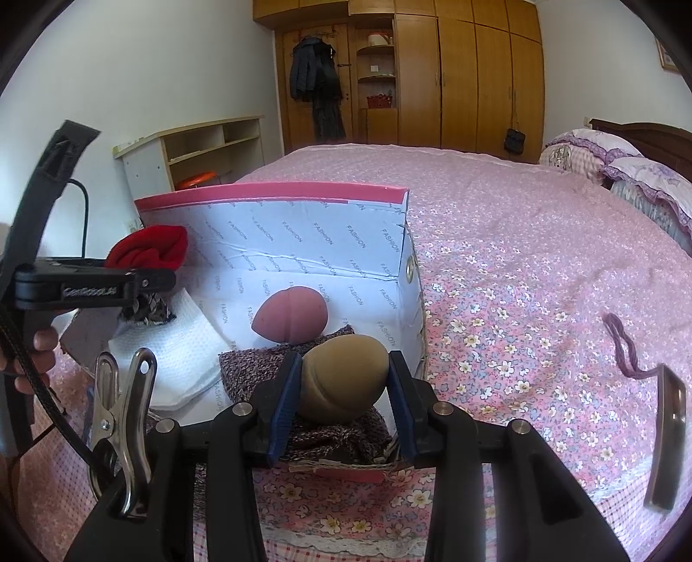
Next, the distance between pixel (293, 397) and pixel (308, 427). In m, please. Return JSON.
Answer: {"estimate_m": 0.023}
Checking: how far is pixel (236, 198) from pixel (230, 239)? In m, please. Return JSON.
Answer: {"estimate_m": 0.048}
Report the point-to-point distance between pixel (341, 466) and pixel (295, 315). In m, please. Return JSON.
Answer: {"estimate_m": 0.094}
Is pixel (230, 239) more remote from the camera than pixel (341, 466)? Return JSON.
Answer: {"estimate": true}
